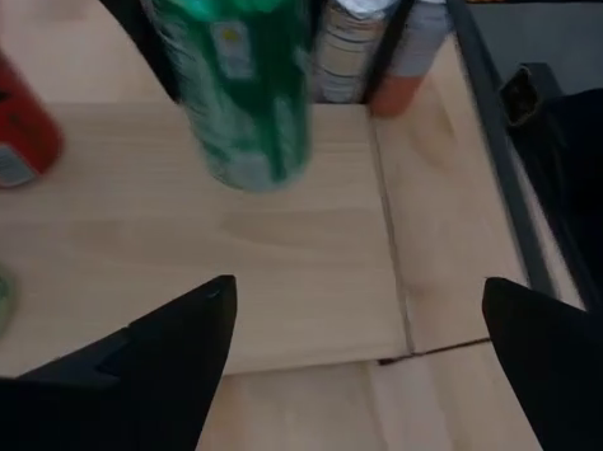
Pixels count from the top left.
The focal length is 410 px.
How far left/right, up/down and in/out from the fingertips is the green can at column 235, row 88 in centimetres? Using the gripper's own axes, the move from the fingertips to the green can at column 235, row 88 is 5.2 centimeters to the left, 5.1 centimeters up and 10.0 centimeters forward.
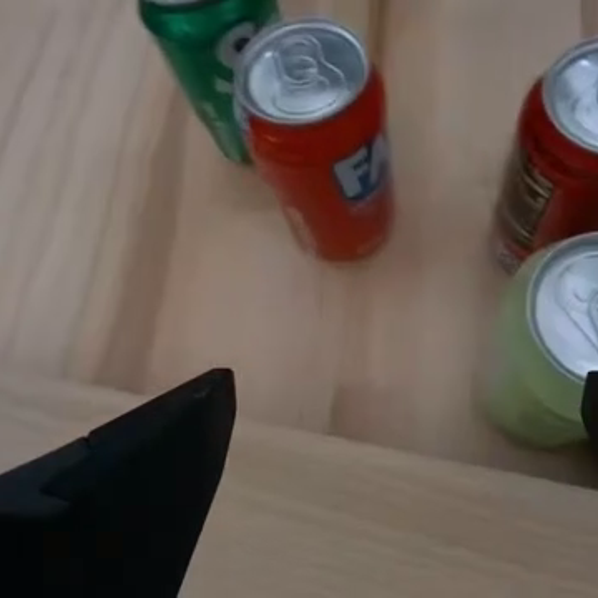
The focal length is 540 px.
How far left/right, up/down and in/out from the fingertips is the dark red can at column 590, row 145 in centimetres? Using the gripper's own axes, the move from the fingertips to the dark red can at column 590, row 145 is 6.9 centimeters to the right, 4.4 centimeters up and 10.2 centimeters forward.
